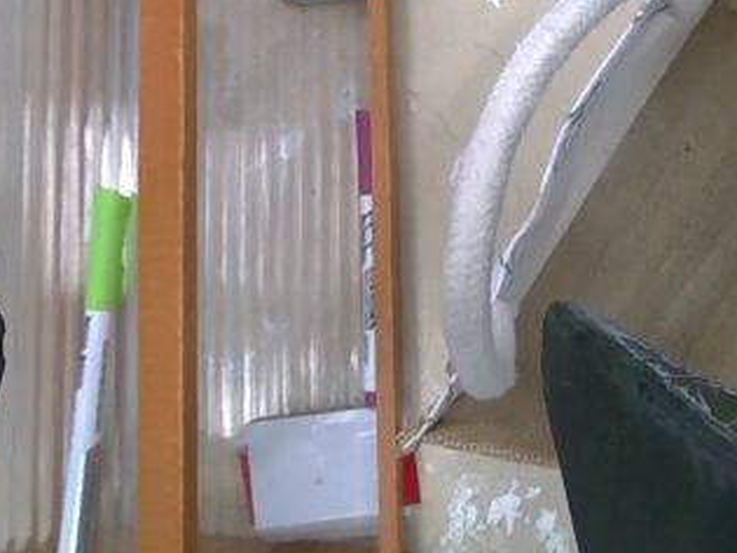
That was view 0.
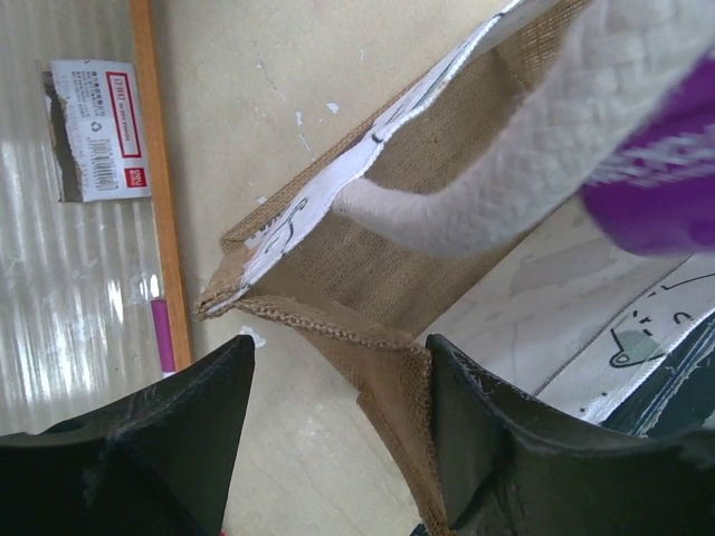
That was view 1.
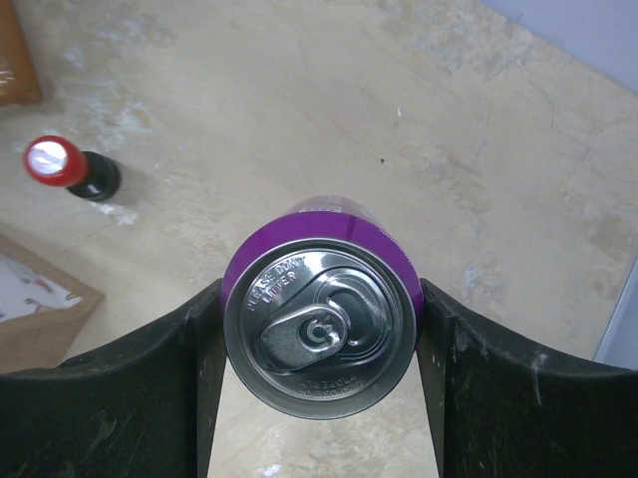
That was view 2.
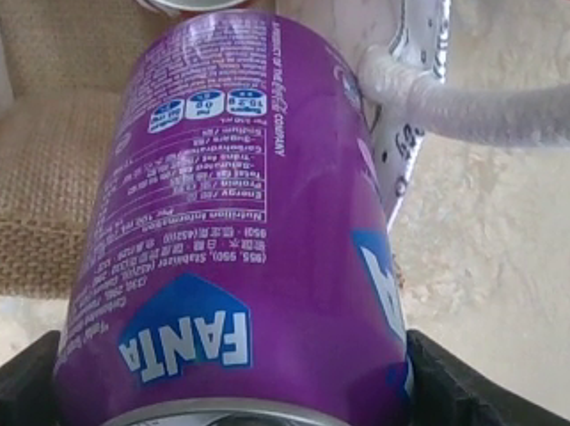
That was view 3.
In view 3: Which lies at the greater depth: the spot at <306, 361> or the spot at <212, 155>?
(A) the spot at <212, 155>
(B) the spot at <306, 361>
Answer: (A)
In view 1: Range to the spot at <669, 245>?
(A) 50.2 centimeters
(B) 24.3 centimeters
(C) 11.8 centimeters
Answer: (C)
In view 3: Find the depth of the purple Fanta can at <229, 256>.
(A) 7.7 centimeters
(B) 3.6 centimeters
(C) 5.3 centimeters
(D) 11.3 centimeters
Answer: (D)
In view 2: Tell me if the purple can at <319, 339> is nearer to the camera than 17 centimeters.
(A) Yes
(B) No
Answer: (A)
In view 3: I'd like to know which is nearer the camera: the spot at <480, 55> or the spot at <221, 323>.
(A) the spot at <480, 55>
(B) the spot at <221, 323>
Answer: (B)
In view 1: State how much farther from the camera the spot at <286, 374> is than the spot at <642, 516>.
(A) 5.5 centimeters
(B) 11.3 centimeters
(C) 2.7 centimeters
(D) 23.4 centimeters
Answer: (D)
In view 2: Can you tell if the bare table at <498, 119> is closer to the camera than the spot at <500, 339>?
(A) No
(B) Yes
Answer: (A)
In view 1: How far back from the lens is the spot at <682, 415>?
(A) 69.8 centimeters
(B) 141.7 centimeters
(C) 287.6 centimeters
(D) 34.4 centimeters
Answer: (D)
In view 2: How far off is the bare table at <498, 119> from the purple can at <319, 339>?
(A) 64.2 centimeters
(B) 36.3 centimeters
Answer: (B)
